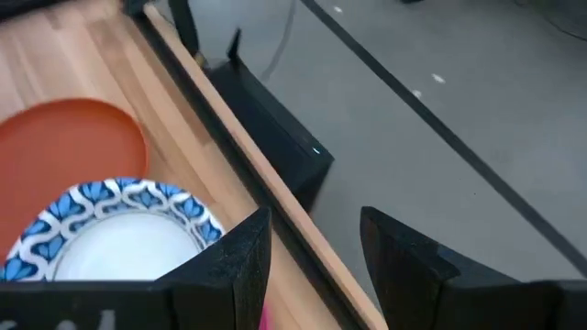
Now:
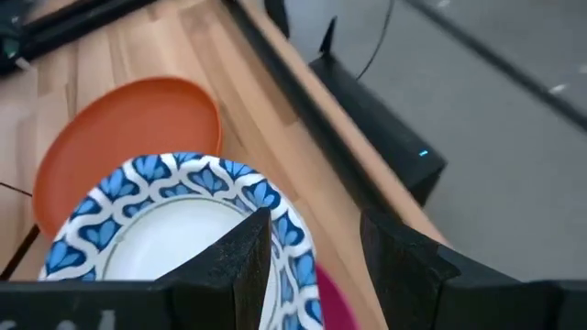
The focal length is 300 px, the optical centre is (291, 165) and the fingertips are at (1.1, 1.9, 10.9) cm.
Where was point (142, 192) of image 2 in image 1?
[87, 211]
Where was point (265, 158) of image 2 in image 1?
[186, 172]
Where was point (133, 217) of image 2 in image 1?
[78, 231]
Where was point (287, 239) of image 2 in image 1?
[210, 237]
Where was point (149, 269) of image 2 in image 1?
[97, 273]
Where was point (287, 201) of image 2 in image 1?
[208, 208]
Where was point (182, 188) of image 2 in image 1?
[123, 205]
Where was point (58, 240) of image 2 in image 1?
[12, 258]
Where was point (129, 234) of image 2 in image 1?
[75, 245]
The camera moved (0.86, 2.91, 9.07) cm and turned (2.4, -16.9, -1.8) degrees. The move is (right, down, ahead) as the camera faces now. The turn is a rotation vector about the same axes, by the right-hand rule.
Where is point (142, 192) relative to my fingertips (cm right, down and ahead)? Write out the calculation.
In image 1: (87, 211)
Lens distortion: small
With the camera's turn undone = (87, 211) rotated by (-2.4, 16.9, 1.8) degrees = (195, 213)
Shift in x = 195 - 142 = 53 px
Pixels from centre = 195 - 291 = -96 px
Depth = (focal length × move right - pixels from centre × move ahead) / shift = (300 × 0.86 - (-96) × 9.07) / 53 = (258 - (-870.72)) / 53 = 1128.72 / 53 = 21.3 cm
Right of the camera = (x - centre x) × depth / focal length = (142 - 291) × 21.3 / 300 = -10.6 cm
Down from the camera = (y - centre y) × depth / focal length = (192 - 165) × 21.3 / 300 = 1.9 cm
From the fingertips = (right, down, depth) - fingertips = (-10.6, 1.9, 21.3) - (1.1, 1.9, 10.9) = (-11.7, 0.0, 10.4) cm
Between the fingers? no
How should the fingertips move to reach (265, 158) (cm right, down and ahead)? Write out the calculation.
In image 1: (186, 172)
Lens distortion: small
With the camera's turn undone = (186, 172) rotated by (-2.4, 16.9, 1.8) degrees = (278, 182)
Shift in y = 182 - 158 = 24 px
Pixels from centre = 182 - 165 = 17 px
Depth = (focal length × move down - pixels from centre × move ahead) / shift = (300 × 2.91 - 17 × 9.07) / 24 = (873 - 154.19) / 24 = 718.81 / 24 = 30.0 cm
Right of the camera = (x - centre x) × depth / focal length = (265 - 291) × 30.0 / 300 = -2.6 cm
Down from the camera = (y - centre y) × depth / focal length = (158 - 165) × 30.0 / 300 = -0.7 cm
From the fingertips = (right, down, depth) - fingertips = (-2.6, -0.7, 30.0) - (1.1, 1.9, 10.9) = (-3.7, -2.6, 19.1) cm
Between the fingers? no
